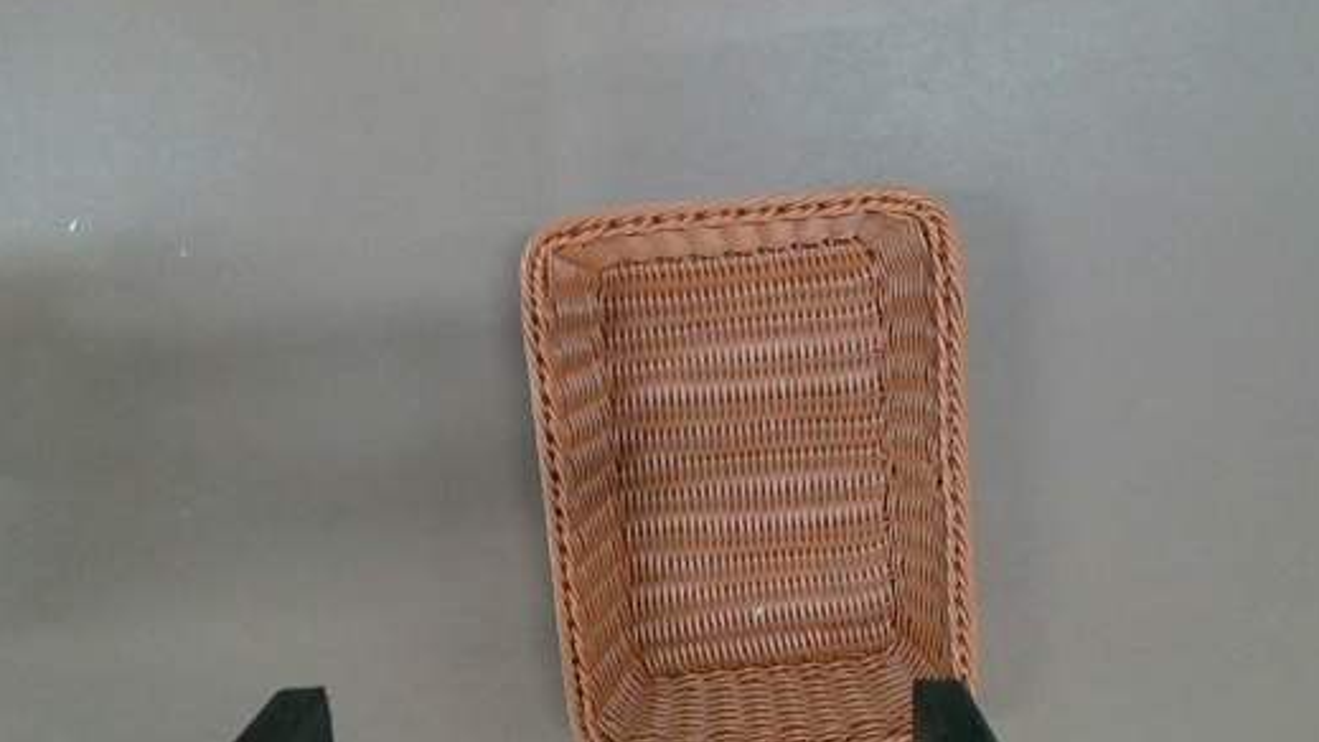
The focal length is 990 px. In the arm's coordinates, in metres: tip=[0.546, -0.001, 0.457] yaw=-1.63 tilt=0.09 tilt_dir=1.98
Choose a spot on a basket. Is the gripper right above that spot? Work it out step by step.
Basket: pixel (743, 362)
Spot straight below the gripper: (721, 326)
Gap right in the picture ≈ 0.013 m
Gap up in the picture ≈ -0.022 m
Picture right, in the arm's axes = (cos(yaw), sin(yaw)) = (cos(-1.63), sin(-1.63)) = (-0.059, -0.998)
Picture up, in the arm's axes = (-sin(yaw), cos(yaw)) = (0.998, -0.059)
Move = gap right × picture right + gap up × picture up = 0.013 × (-0.059, -0.998) + (-0.022) × (0.998, -0.059) = (-0.023, -0.012) m
New position = tip + move = (0.546, -0.001) + (-0.023, -0.012) = (0.523, -0.013) m
Distance to move = √((-0.023)² + (-0.012)²) = 0.026 m
Lined up (within 0.02 m)? 0.026 ≥ 0.02, so no
